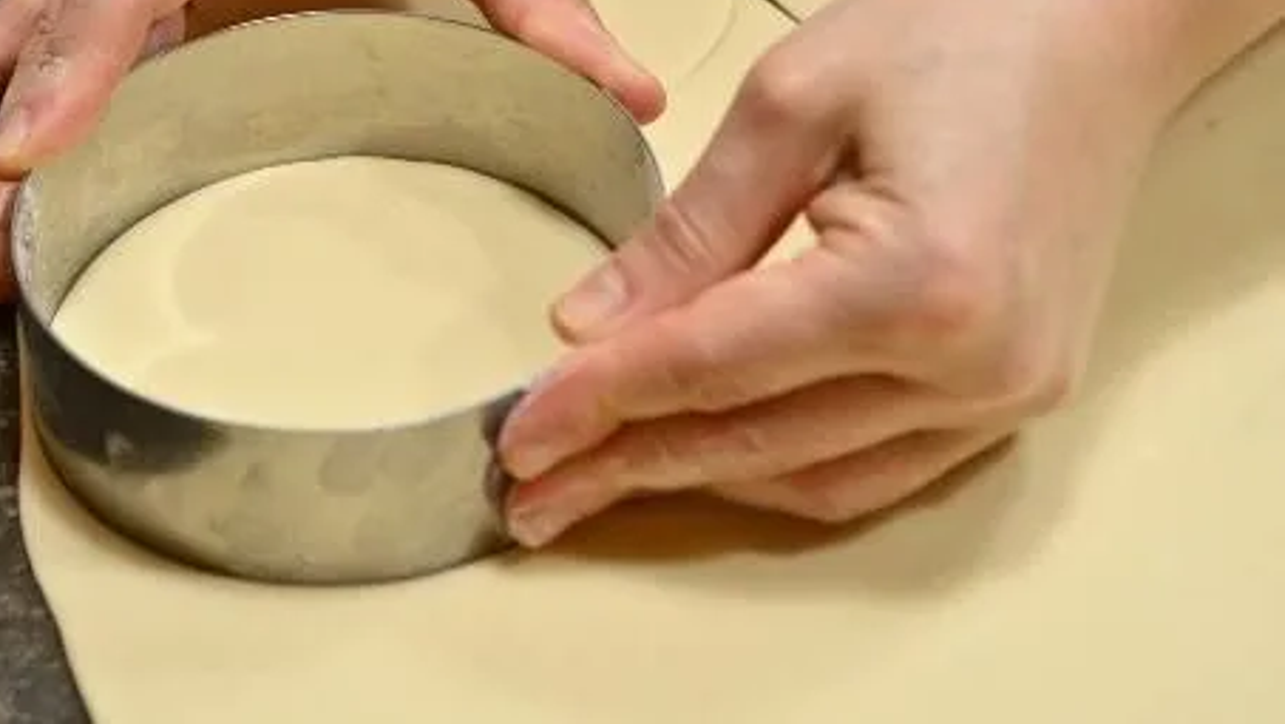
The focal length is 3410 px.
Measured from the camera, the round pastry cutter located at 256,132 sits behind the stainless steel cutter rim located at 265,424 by 85 millimeters.
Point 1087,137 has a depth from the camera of 541 millimeters.
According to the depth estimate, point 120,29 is 578 millimeters from the camera.
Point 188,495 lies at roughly 545 millimeters from the camera.
